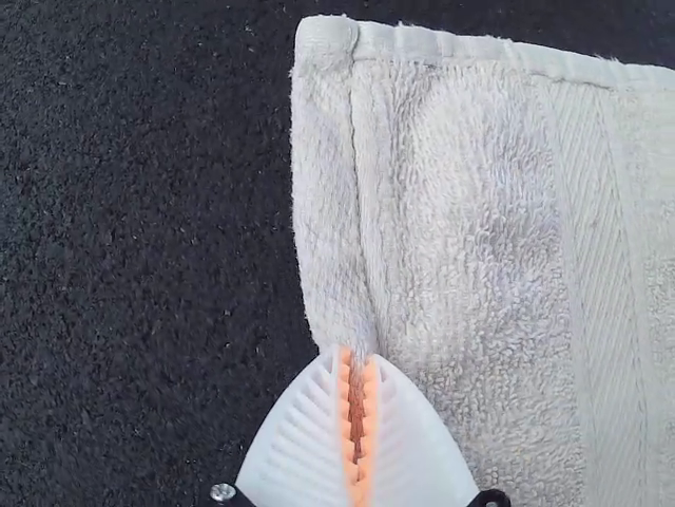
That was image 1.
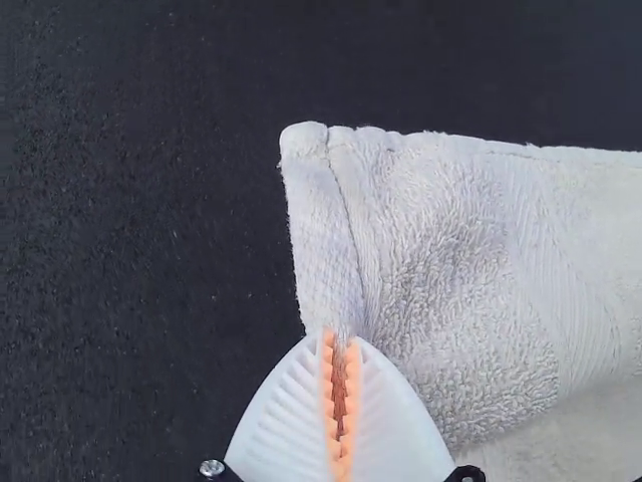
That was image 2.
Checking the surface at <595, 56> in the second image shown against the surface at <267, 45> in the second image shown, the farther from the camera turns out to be the surface at <595, 56> in the second image shown.
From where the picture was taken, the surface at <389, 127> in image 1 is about 0.124 m away.
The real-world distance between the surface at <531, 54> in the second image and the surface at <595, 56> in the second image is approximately 0.048 m.
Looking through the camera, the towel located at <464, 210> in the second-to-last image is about 0.123 m away.
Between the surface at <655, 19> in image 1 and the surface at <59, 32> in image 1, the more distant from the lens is the surface at <655, 19> in image 1.
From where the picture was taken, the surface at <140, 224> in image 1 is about 0.111 m away.
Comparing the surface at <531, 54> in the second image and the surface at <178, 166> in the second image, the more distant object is the surface at <531, 54> in the second image.
